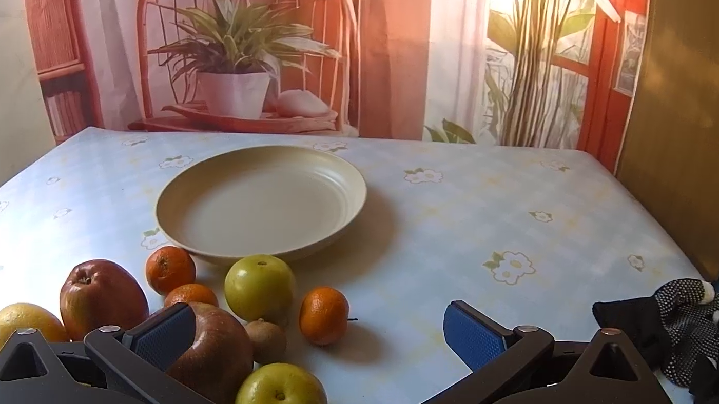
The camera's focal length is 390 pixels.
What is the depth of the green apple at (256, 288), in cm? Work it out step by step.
Real size ≈ 4.6 cm
Opposite edges: (224, 288), (295, 288)
Size in the image = 295 - 224 = 71 px
Depth = focal length * real size / size in the image = 390 * 4.6 / 71 = 25.3 cm
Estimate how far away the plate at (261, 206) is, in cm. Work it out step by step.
Real size ≈ 19.2 cm
Opposite edges: (155, 211), (367, 196)
Size in the image = sqrt((367 - 155)^2 + (211 - 196)^2) = 213 px
Depth = focal length * real size / size in the image = 390 * 19.2 / 213 = 35.2 cm
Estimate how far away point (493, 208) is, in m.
0.358
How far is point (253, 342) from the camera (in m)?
0.211
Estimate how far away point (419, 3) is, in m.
0.502
